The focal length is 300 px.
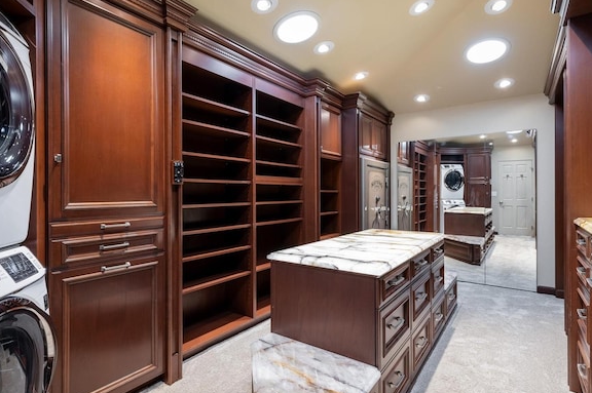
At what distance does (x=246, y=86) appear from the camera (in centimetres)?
262

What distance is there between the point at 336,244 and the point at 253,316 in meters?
1.24

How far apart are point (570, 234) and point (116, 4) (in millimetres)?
2894

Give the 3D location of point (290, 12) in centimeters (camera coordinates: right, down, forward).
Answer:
(-5, -149, 241)

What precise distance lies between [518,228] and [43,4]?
4.83 metres

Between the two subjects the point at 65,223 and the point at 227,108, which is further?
the point at 227,108

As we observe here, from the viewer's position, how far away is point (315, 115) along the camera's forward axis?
324cm

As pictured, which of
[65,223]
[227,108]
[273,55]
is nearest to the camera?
[65,223]

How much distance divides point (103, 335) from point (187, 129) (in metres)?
1.56

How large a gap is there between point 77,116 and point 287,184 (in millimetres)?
1913

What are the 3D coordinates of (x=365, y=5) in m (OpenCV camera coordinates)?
(0.57, -1.59, 2.48)

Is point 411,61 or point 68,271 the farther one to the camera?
point 411,61

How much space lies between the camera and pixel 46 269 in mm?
1335

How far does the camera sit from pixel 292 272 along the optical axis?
5.16ft

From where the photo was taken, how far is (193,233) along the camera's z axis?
84.6 inches

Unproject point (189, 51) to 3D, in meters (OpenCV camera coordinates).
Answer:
(-0.76, -1.03, 2.10)

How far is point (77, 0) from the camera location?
4.80ft

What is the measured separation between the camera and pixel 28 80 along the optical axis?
115 centimetres

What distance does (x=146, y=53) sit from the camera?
1.73 metres

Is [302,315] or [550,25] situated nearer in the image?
[302,315]

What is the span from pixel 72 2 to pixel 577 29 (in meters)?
2.68

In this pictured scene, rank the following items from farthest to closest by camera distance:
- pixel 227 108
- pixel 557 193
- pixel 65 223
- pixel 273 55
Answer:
1. pixel 557 193
2. pixel 273 55
3. pixel 227 108
4. pixel 65 223

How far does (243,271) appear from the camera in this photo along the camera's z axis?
263 cm
